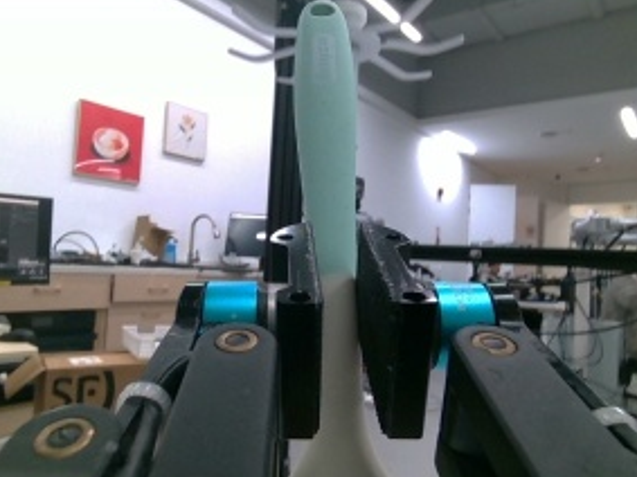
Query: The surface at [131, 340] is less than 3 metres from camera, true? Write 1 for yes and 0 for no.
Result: 1
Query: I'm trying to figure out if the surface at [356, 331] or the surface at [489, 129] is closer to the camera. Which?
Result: The surface at [356, 331]
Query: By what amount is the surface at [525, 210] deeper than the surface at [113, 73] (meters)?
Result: 2.76 metres
